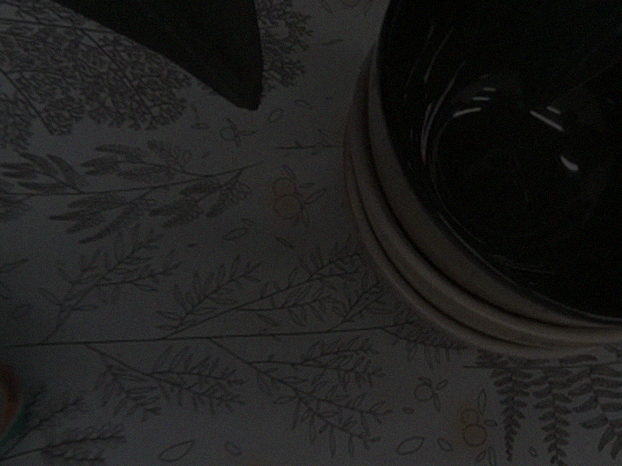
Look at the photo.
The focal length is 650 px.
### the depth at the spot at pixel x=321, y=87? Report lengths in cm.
About 26.0 cm.

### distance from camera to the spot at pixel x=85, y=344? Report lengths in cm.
It's roughly 22.9 cm from the lens.

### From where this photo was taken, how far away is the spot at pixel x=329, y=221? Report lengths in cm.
That's 24.8 cm.

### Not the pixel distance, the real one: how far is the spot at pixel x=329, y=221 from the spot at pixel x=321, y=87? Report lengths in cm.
~5.6 cm

